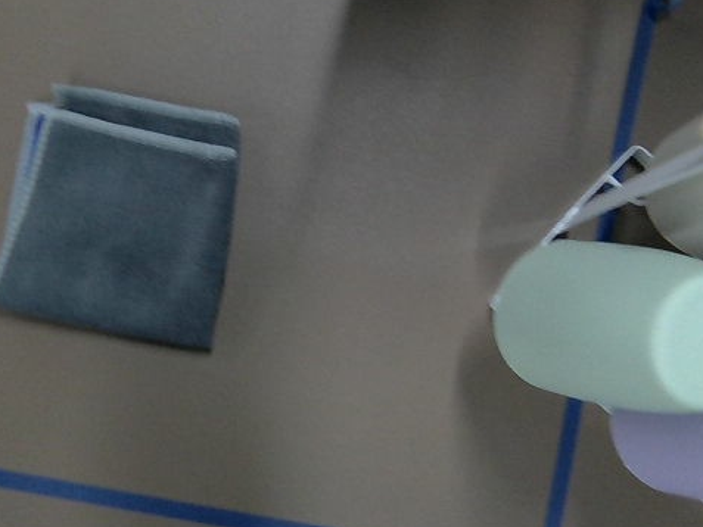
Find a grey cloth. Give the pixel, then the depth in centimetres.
(120, 215), 39.2 centimeters
